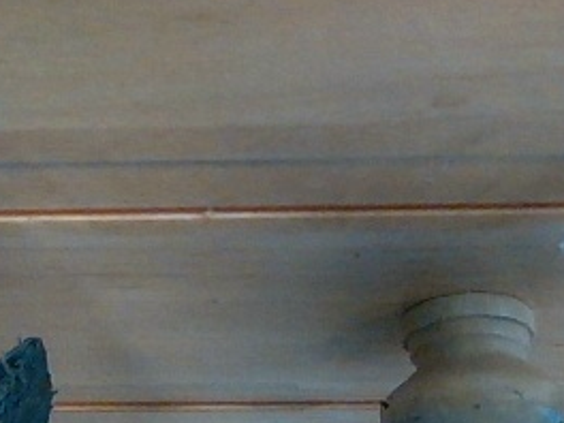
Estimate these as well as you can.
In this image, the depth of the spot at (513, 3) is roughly 6.2 cm.
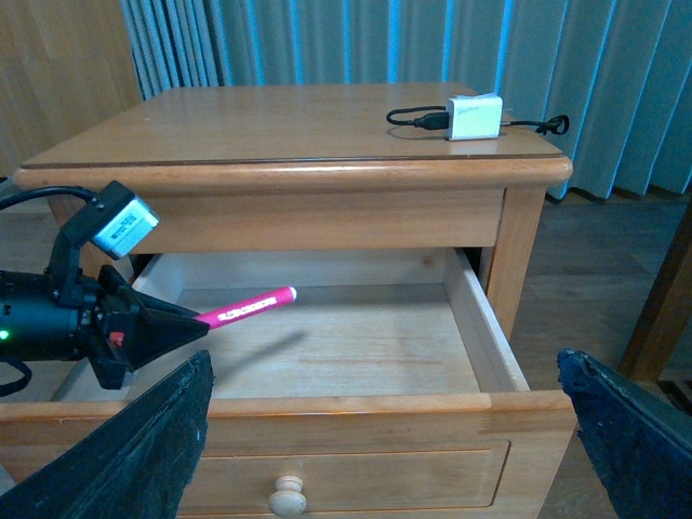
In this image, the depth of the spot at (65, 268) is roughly 27.2 cm.
